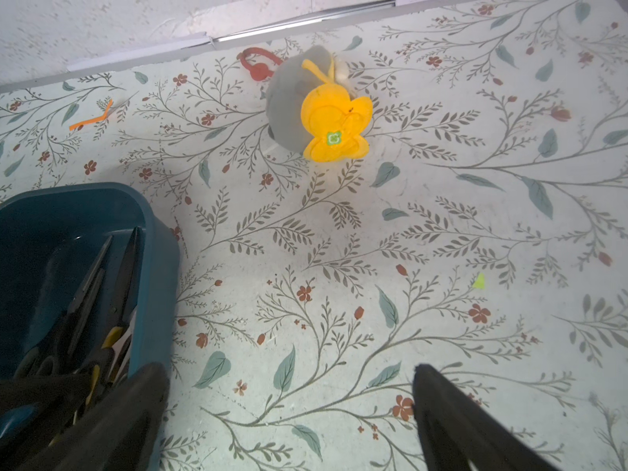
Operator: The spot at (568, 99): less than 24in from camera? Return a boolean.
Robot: True
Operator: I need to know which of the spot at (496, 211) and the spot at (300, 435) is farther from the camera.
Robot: The spot at (496, 211).
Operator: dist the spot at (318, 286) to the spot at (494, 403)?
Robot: Around 5.9in.
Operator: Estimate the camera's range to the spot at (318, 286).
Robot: Around 9.3in.
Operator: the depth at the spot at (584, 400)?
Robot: Around 8.2in.
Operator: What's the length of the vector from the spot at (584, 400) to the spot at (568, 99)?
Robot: Around 9.9in.
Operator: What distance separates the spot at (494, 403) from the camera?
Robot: Around 8.2in.
